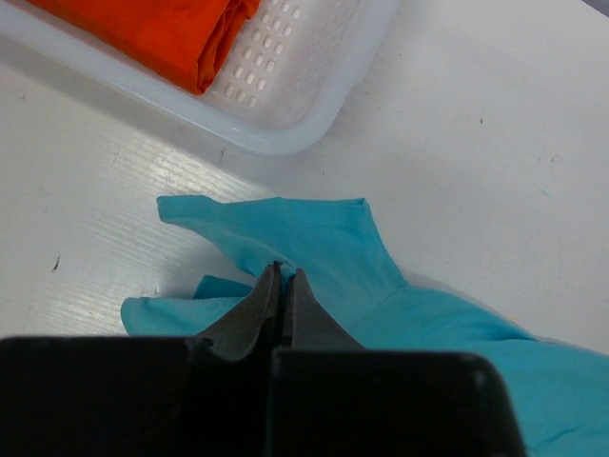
How far away does the surface at (275, 250) sit from the point where this was shot (cm)? Roughly is fine. Leave out the unit. 30
Estimate how far from the lens the surface at (582, 96) is. In cm, please. Roughly is fine. Leave out the unit. 35
The surface at (582, 96) to the surface at (540, 339), how far (cm)? Roughly is fine. Leave out the unit. 23
